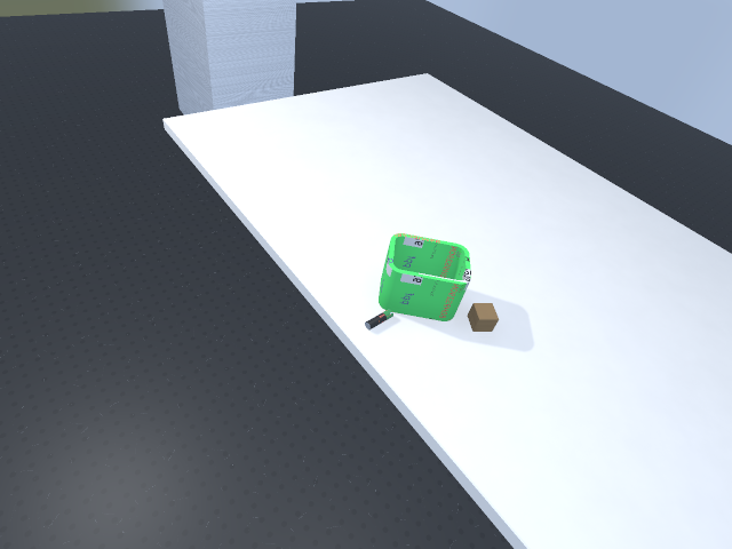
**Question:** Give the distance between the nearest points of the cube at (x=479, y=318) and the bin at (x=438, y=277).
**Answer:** Approximately 22 millimeters

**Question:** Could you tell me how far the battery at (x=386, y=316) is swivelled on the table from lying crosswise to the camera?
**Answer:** Approximately 40 degrees

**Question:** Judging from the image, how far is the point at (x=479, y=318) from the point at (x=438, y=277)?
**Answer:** Approximately 103 millimeters

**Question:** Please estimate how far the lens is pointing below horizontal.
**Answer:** Approximately 45 degrees

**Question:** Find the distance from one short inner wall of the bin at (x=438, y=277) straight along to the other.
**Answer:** Approximately 118 millimeters

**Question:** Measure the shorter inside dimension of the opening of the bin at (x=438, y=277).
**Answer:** Approximately 81 millimeters

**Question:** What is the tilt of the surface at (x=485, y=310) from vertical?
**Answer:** Approximately 90 degrees

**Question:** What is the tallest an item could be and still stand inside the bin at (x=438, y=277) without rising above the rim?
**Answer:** Approximately 85 millimeters

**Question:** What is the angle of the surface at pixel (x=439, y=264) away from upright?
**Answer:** Approximately 0 degrees

